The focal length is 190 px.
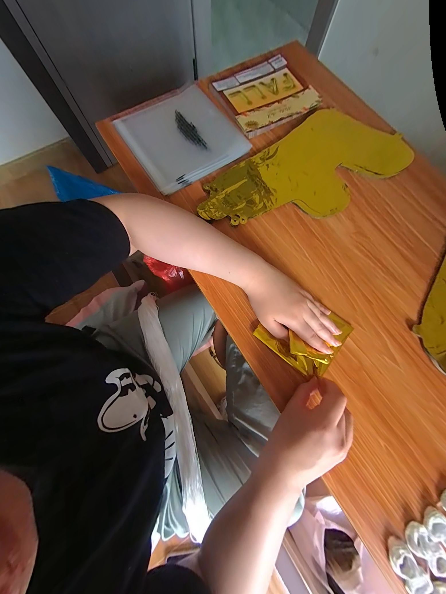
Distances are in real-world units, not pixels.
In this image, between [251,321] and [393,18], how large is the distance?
88.8 cm

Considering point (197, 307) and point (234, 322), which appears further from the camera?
point (197, 307)

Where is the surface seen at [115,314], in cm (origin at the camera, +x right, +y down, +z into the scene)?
(-33.3, 5.6, 58.6)

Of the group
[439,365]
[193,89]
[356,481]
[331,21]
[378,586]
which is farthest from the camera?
[378,586]

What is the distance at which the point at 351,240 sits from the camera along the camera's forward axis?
0.352 m

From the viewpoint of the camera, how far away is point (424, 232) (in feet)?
1.152

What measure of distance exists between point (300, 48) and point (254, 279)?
0.639 m

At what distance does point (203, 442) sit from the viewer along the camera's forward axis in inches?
18.50

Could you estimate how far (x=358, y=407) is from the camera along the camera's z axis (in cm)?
28.6

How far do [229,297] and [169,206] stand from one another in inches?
6.75

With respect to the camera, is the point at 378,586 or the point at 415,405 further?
the point at 378,586

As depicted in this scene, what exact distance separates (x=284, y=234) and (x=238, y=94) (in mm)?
331

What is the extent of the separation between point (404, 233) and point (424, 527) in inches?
17.25

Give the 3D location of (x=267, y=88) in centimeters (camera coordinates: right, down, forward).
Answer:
(9.7, -45.9, 41.6)

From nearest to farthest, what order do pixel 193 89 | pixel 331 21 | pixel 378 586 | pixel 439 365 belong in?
pixel 439 365
pixel 193 89
pixel 331 21
pixel 378 586

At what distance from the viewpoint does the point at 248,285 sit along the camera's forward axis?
0.937 ft

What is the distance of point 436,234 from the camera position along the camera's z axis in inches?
13.87

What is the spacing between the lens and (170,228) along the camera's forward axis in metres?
0.289

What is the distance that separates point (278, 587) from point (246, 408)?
504mm

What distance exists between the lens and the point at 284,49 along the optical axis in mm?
480

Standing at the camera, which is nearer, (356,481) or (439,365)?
(356,481)

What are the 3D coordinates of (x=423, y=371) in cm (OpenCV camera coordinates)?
(31.4, 11.6, 29.5)

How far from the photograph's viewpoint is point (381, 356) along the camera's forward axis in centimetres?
30.4
